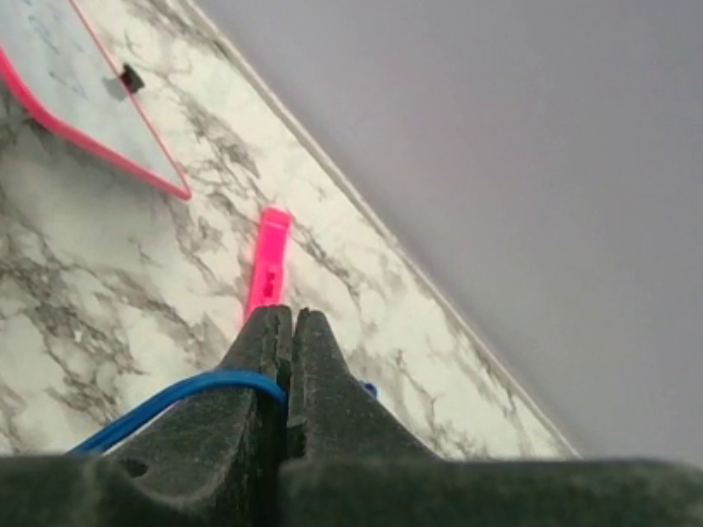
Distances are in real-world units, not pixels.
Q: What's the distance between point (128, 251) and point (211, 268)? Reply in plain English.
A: The distance is about 2.8 in.
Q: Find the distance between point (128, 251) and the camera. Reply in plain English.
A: Depth: 23.2 in.
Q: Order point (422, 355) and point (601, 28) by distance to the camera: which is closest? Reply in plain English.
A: It's point (601, 28).
